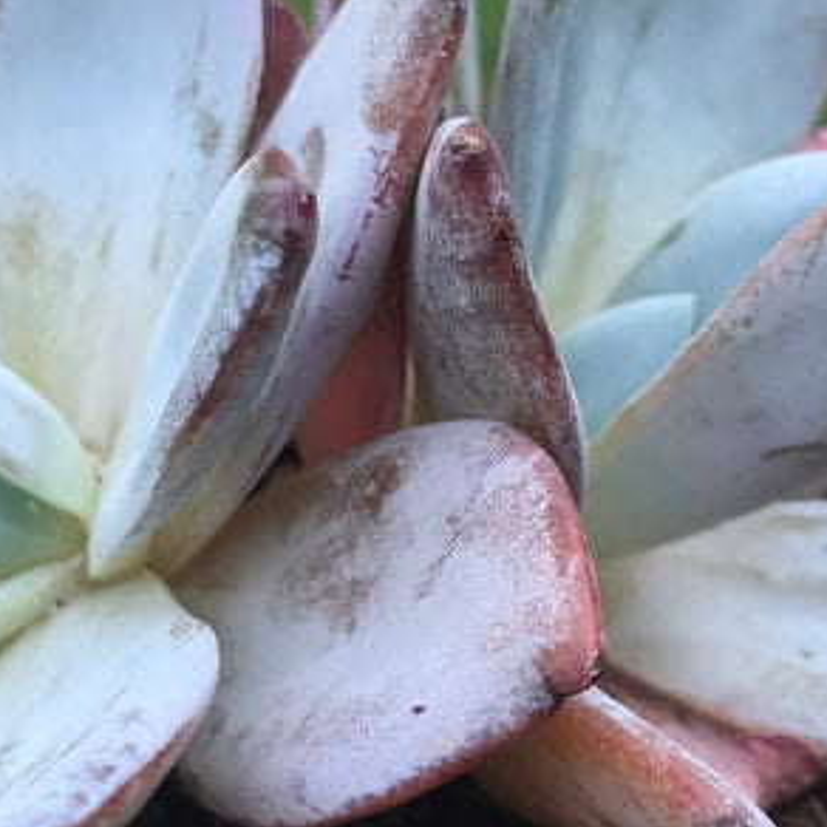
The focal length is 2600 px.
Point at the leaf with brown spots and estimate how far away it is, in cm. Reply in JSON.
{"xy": [389, 624], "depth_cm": 18.8}
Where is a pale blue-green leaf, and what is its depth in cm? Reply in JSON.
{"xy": [106, 77], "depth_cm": 22.3}
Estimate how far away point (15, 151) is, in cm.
22.4
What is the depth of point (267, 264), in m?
0.174
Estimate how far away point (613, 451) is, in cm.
21.0
